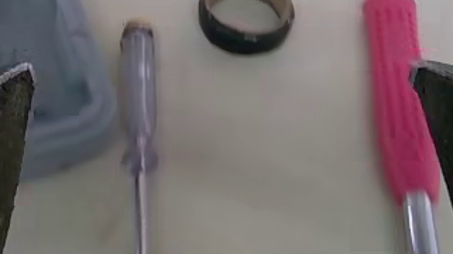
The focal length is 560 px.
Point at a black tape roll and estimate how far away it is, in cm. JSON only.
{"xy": [236, 40], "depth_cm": 22.6}
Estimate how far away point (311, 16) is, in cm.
24.5
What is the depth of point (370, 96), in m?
0.21
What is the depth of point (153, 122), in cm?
20.1
